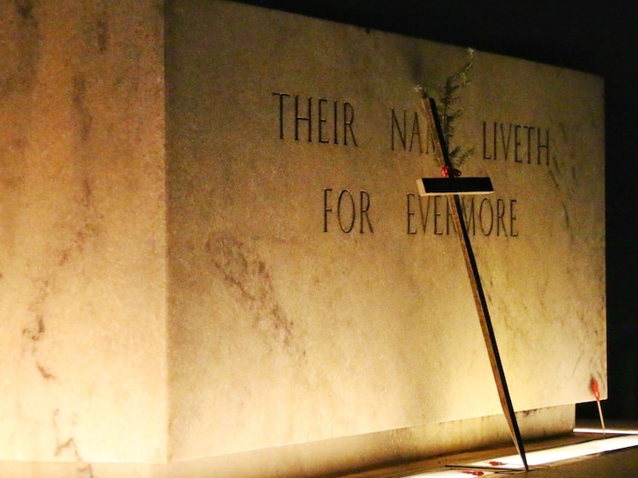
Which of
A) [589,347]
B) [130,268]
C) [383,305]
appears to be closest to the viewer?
[130,268]

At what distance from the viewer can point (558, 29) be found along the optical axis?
1228 centimetres

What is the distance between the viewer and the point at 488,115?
955 centimetres

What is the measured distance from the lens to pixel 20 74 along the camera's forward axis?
7.54 meters

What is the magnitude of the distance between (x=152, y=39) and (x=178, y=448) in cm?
216

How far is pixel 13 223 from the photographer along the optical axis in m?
7.55

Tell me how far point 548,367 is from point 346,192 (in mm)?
2527

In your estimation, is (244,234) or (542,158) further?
(542,158)

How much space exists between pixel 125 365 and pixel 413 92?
284 cm

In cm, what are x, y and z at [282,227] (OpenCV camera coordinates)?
(-21, -6, 794)

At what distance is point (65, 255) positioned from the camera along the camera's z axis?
7420 mm

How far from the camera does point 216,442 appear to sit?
293 inches

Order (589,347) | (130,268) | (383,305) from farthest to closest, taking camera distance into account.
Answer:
(589,347)
(383,305)
(130,268)

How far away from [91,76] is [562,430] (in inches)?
199

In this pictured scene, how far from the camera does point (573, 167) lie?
1037 cm

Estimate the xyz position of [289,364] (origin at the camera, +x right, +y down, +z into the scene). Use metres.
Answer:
(-0.17, 0.72, 7.93)

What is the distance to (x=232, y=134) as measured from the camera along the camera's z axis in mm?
7649

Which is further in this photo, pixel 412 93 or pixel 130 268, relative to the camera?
pixel 412 93

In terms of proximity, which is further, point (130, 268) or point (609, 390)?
point (609, 390)

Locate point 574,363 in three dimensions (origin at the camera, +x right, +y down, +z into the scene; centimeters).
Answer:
(192, 93, 1033)

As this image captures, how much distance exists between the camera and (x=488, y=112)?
376 inches

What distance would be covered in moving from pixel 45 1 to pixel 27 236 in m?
1.29

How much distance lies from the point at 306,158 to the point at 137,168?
1244 millimetres
